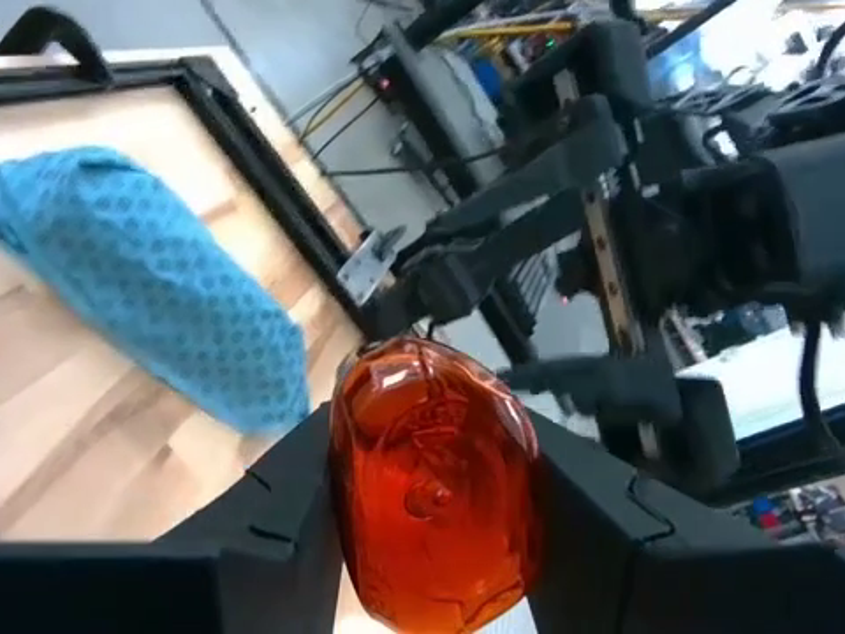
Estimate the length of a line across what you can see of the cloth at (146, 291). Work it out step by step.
Real size ≈ 10.7 cm
Endpoints: (107, 336), (204, 227)
Size in the image = √((204 − 107)² + (336 − 227)²) = 146 px
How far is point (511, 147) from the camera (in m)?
0.26
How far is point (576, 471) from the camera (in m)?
0.07
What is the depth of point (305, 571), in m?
0.06
